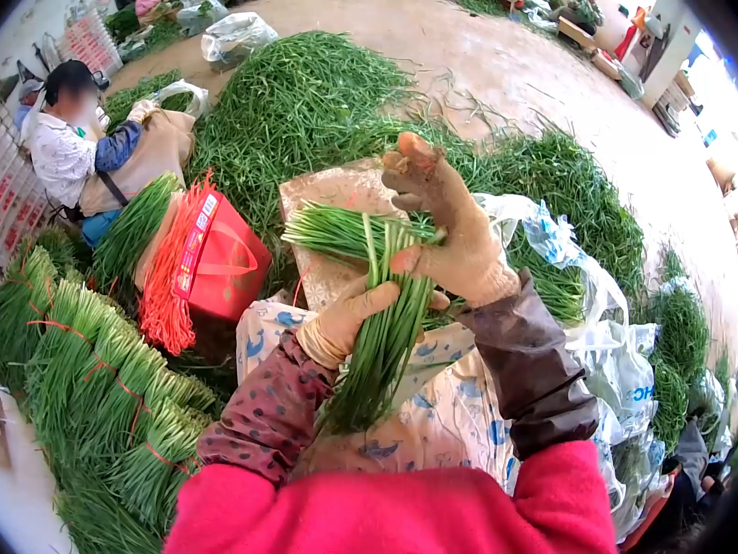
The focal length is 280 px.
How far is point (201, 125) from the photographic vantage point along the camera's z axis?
1.140 metres

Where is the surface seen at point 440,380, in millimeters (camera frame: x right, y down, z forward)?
(123, 175, 450)

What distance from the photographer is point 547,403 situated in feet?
0.744

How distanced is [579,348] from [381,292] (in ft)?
3.102

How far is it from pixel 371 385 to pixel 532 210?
872mm

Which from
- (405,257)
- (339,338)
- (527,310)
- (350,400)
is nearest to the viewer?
(405,257)

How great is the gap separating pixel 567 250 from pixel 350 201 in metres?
0.759

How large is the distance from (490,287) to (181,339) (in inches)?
23.69

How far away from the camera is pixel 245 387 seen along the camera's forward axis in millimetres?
300

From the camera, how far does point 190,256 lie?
1.810ft

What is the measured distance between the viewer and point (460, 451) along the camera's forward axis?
0.319m

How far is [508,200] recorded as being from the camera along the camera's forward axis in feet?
2.912

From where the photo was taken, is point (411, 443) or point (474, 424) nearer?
point (411, 443)

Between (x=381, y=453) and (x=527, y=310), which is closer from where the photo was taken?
(x=527, y=310)

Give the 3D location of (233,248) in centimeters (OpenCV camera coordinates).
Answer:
(-37.6, -8.2, 72.5)

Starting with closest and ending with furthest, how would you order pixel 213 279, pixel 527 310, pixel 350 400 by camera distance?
pixel 527 310 < pixel 350 400 < pixel 213 279

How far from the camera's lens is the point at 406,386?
55.1 cm

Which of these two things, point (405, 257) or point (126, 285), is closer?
point (405, 257)

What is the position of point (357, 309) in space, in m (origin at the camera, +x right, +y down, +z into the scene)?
(-0.011, 0.032, 0.278)

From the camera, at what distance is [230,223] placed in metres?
0.667

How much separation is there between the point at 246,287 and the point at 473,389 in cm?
70.4

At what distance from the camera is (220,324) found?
93.6 centimetres

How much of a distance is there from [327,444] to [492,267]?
32.0cm
